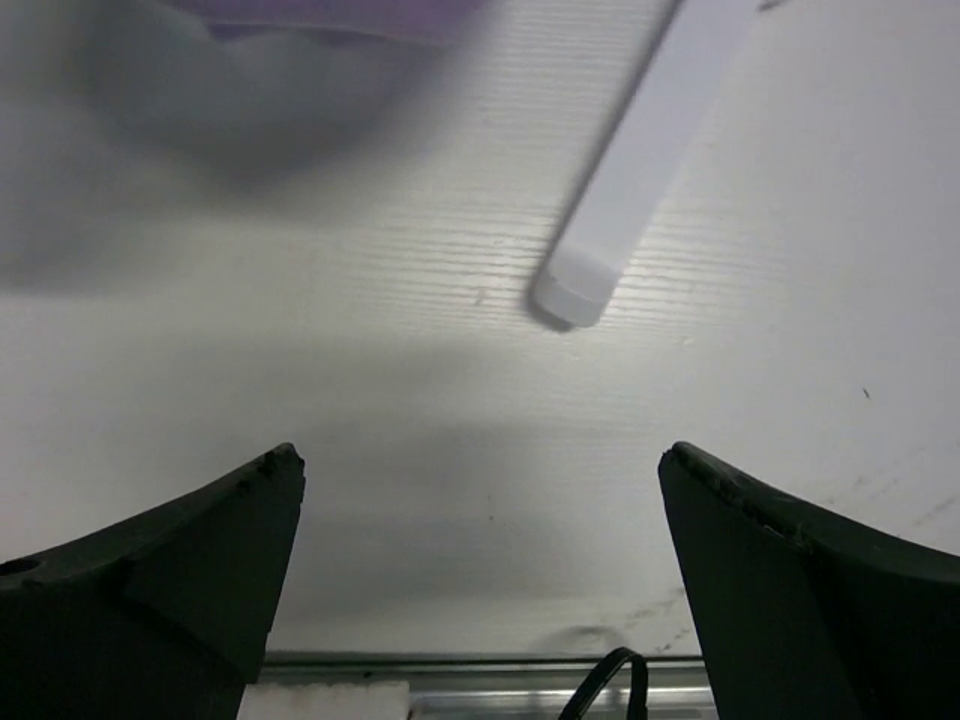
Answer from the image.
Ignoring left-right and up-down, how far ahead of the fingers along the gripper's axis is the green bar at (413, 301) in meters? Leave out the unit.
no green bar in view
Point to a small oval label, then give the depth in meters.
small oval label not found
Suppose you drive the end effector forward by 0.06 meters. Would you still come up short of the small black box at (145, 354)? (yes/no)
no small black box visible
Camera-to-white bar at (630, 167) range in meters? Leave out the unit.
0.235
